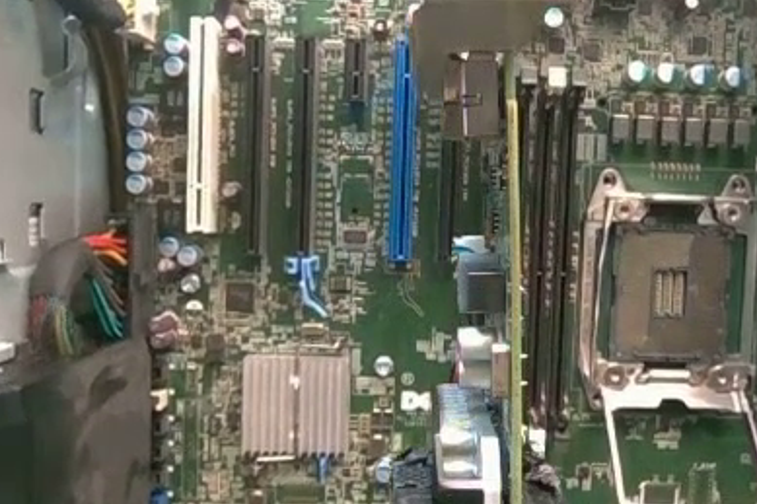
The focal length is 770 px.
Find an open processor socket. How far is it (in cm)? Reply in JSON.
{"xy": [670, 290], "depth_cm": 32.8}
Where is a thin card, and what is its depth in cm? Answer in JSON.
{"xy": [475, 458], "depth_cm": 13.1}
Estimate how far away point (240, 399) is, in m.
0.325
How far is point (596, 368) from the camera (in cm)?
32.5
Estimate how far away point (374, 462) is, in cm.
33.1
